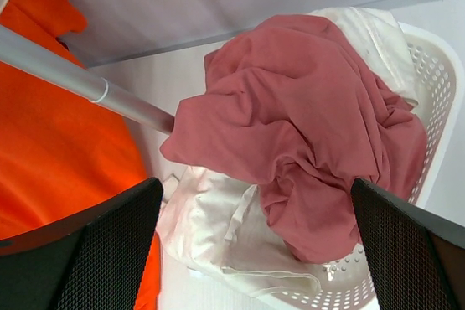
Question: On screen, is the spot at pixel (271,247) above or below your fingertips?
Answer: below

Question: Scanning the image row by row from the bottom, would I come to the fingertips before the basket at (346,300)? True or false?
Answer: false

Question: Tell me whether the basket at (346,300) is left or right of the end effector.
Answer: right

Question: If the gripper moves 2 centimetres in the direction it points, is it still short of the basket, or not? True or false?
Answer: false

